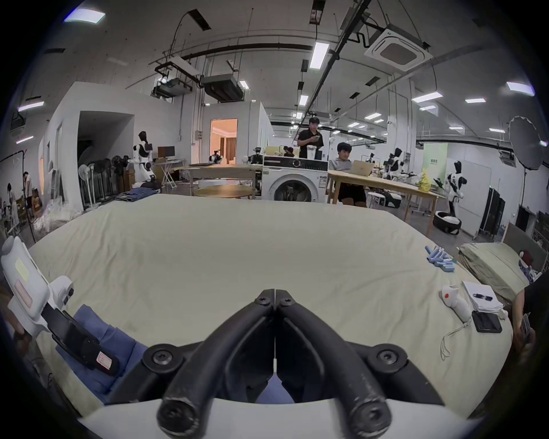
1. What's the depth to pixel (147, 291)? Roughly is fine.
~25 centimetres
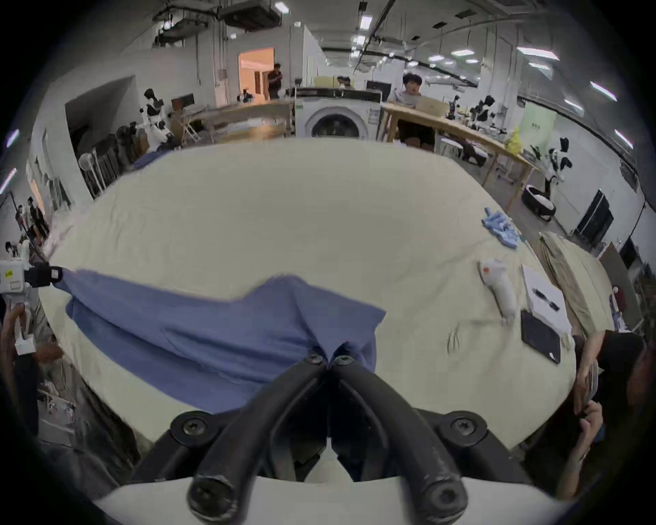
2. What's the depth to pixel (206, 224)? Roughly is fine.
~35 centimetres
